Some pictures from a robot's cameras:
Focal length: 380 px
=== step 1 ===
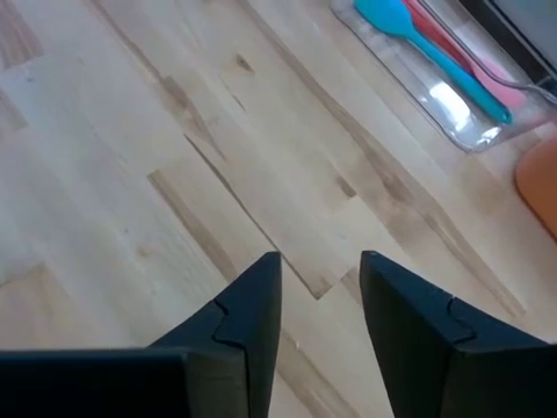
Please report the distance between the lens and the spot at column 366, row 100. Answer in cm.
35.6 centimetres

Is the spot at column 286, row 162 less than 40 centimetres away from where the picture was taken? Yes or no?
Yes

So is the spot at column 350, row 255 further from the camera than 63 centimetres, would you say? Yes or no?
No

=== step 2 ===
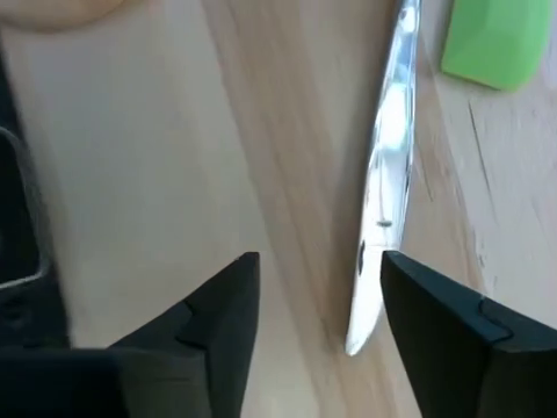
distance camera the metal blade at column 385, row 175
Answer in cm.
13.0 centimetres

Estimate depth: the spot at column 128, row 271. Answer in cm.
12.1 centimetres

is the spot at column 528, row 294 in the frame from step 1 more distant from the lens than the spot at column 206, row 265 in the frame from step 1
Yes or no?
Yes

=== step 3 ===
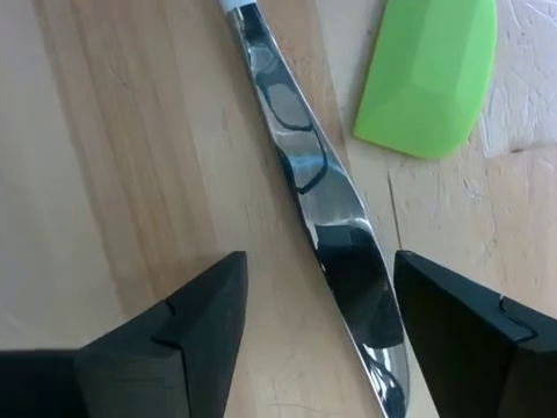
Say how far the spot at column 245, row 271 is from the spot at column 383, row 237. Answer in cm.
4.2 centimetres

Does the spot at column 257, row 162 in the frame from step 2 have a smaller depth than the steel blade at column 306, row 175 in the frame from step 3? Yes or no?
No

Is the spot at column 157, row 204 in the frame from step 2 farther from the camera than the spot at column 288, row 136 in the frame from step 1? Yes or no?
No

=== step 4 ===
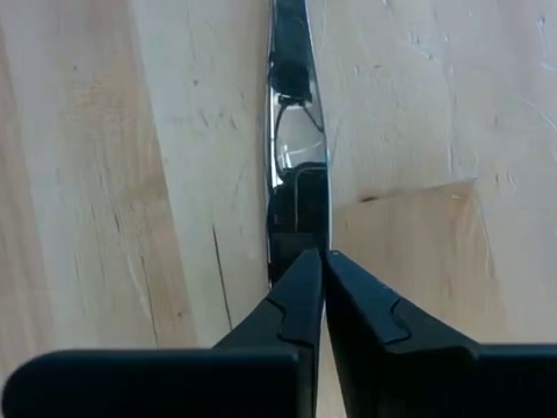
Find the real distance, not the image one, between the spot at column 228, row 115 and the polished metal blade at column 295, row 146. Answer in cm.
1.6 centimetres

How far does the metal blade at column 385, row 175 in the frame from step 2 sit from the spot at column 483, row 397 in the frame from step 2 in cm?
8.1 centimetres

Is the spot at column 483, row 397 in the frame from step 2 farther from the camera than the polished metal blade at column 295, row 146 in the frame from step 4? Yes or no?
No

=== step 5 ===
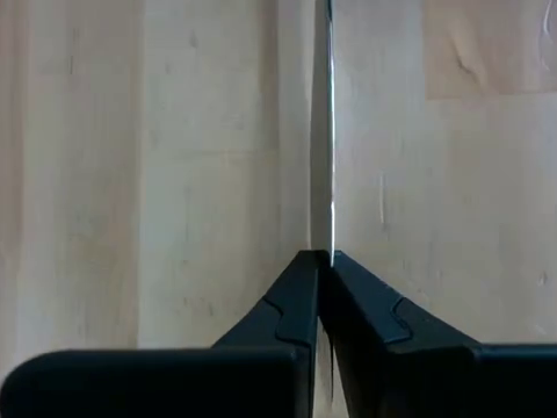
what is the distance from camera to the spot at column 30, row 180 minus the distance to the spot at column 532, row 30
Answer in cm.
2.2 centimetres

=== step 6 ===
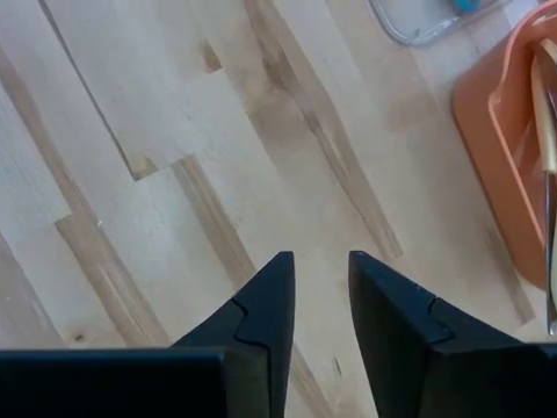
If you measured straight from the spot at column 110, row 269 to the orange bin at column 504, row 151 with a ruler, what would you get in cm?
26.6 centimetres

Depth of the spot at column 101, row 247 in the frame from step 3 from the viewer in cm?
10.1 centimetres

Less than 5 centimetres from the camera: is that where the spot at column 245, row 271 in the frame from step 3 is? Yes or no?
No

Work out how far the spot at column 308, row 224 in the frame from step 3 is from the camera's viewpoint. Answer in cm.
10.7 centimetres

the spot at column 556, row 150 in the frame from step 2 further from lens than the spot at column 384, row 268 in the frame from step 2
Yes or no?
Yes

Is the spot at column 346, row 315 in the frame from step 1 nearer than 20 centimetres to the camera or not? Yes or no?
No

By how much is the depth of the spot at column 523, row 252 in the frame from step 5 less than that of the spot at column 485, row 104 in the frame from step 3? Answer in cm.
2.5 centimetres

